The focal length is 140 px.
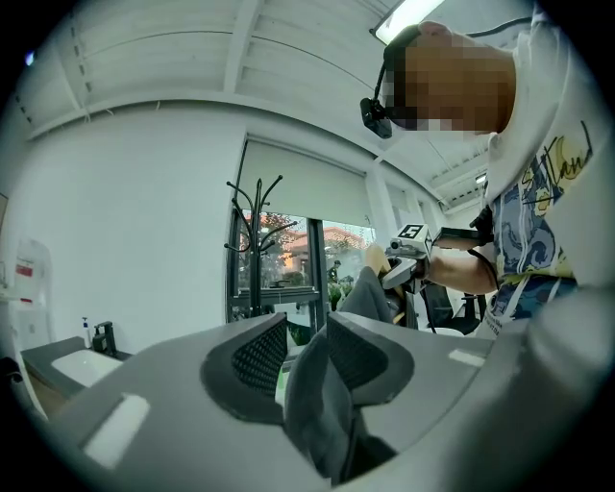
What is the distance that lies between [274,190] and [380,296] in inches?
49.09

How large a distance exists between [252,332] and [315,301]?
129.5 centimetres

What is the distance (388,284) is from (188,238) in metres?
0.99

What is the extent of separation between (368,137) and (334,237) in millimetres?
1369

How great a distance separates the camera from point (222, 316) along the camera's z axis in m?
0.73

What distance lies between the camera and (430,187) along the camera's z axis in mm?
2244

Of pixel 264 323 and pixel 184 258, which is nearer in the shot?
pixel 264 323

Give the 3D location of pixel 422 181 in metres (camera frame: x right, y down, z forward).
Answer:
(2.070, -1.155, 2.099)

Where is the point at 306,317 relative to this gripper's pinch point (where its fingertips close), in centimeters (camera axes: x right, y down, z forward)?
(-2.3, 64.4, 119.4)

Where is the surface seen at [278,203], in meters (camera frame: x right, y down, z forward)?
(-0.255, -0.362, 1.216)

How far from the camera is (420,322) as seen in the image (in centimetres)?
162.3

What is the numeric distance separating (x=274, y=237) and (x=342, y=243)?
730mm

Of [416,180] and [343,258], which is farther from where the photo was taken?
[416,180]

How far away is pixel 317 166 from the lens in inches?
59.24

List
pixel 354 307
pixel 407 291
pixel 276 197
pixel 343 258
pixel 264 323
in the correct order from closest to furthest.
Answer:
1. pixel 264 323
2. pixel 354 307
3. pixel 407 291
4. pixel 276 197
5. pixel 343 258

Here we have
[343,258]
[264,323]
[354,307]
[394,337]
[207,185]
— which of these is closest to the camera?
[394,337]

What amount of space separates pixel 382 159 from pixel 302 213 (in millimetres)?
1463

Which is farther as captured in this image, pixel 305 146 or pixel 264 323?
pixel 305 146

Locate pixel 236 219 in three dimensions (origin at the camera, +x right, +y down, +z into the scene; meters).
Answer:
(-0.575, -0.207, 1.103)

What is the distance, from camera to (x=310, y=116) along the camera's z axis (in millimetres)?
1165

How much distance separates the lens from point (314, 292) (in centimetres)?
123.3

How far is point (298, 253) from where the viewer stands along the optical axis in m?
1.31

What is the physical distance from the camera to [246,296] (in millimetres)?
1003

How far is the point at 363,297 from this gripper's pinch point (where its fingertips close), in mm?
91

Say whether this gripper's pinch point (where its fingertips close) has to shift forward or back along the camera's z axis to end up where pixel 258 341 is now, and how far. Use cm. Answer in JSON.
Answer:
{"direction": "back", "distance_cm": 3.4}

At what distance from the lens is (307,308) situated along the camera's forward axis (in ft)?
4.29

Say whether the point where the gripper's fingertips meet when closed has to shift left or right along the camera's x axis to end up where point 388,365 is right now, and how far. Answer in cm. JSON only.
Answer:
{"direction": "right", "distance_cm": 2.8}
